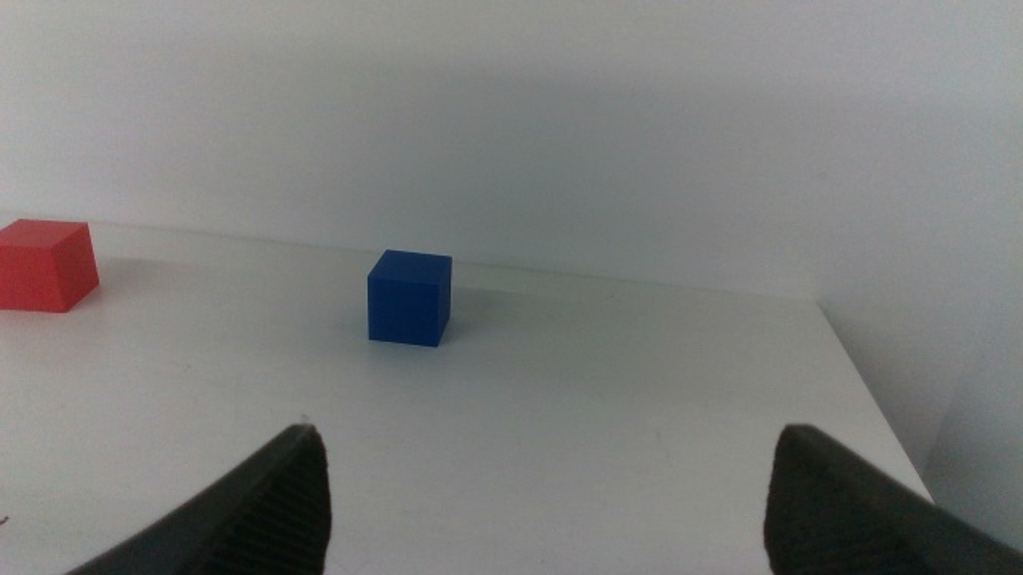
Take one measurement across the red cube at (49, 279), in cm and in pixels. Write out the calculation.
Actual size ~ 6.9 cm
Edges: (49, 221), (49, 312)
Size in pixels = 312 - 221 = 91 px
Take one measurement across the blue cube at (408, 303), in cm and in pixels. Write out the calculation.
Actual size ~ 7.0 cm
Edges: (407, 343), (410, 252)
Size in pixels = sqrt((410 - 407)**2 + (343 - 252)**2) = 91 px
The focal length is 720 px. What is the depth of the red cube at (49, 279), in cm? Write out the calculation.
Depth = focal length * actual size / size in pixels = 720 * 6.9 / 91 = 54.6 cm
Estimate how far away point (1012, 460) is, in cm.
58.7
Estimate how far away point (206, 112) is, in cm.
63.6
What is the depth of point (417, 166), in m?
0.636
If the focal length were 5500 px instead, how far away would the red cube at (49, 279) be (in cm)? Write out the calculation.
Depth = focal length * actual size / size in pixels = 5500 * 6.9 / 91 = 417.0 cm
